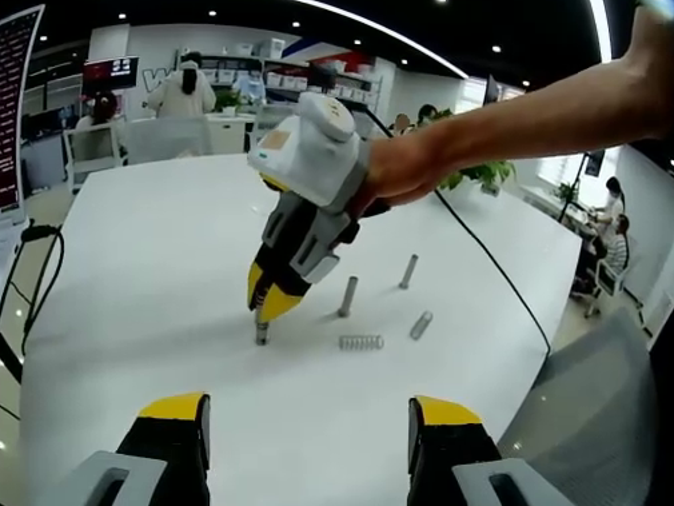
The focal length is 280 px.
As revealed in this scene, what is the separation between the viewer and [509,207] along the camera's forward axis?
130.4cm

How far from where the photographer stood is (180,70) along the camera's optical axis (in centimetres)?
176.6

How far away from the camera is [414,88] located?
20.075ft

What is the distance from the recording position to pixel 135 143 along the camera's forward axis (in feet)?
2.927

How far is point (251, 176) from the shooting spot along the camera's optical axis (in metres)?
0.822

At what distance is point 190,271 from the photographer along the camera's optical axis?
0.376m

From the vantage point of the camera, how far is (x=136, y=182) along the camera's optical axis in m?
0.669

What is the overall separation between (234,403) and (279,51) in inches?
250.80

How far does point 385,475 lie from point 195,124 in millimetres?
1452

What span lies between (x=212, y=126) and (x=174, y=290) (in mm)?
2790

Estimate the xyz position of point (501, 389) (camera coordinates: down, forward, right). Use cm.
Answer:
(17.1, 29.1, 21.8)

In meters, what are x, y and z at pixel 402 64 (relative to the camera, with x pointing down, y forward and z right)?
(-4.967, 6.109, 1.807)

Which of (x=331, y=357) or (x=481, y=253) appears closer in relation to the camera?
(x=331, y=357)

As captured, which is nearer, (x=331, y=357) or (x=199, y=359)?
(x=199, y=359)

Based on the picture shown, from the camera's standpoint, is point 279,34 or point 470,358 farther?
point 279,34

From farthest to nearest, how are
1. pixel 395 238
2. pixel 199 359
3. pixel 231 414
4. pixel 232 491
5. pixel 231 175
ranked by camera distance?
pixel 231 175 > pixel 395 238 > pixel 199 359 > pixel 231 414 > pixel 232 491

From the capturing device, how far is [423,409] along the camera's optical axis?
9.2cm

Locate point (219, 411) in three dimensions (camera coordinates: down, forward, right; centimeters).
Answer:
(14.5, 21.2, -10.6)

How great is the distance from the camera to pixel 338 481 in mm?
179

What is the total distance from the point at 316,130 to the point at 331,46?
695.2cm

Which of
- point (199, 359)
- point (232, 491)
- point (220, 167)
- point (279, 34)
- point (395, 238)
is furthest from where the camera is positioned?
point (279, 34)

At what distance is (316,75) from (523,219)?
3.801m

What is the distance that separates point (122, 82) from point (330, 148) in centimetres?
341.2
